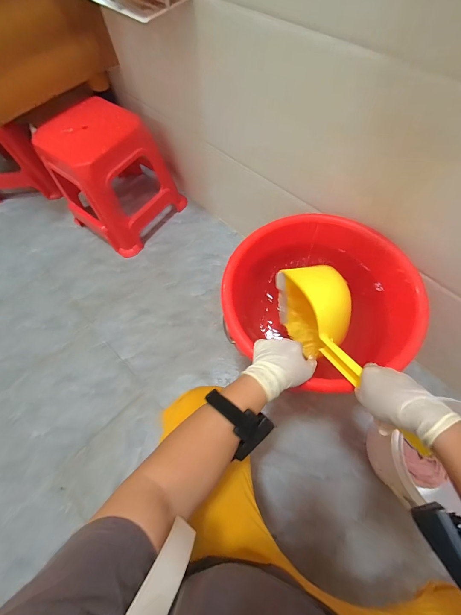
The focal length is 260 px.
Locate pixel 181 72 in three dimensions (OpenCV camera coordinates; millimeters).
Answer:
(-126, -605, 680)

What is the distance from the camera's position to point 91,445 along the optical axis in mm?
722

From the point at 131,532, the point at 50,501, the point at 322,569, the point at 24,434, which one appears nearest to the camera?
the point at 131,532

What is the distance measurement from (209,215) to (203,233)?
0.080m

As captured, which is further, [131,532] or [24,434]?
[24,434]

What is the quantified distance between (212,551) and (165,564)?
18.9cm

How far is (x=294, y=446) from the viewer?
2.298 ft

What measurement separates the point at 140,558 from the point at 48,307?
3.023 ft

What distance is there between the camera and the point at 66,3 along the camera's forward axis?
701mm

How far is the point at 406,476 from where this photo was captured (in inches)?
19.51

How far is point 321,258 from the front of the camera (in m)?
0.587

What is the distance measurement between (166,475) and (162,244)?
86.9cm

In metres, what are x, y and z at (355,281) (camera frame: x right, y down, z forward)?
(0.270, -0.057, 0.571)

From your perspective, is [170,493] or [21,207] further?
[21,207]

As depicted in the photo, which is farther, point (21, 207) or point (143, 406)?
point (21, 207)

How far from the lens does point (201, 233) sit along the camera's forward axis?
1.024m

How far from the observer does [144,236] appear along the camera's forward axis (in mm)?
1018

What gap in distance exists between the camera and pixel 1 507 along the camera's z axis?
0.674 metres

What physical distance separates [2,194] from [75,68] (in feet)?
2.139

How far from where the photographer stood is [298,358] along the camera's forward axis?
0.413 meters

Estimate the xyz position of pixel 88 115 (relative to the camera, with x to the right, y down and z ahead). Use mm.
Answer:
(-433, -584, 803)

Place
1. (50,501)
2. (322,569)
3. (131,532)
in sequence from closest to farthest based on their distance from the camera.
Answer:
1. (131,532)
2. (322,569)
3. (50,501)

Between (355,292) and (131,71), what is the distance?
3.102 ft
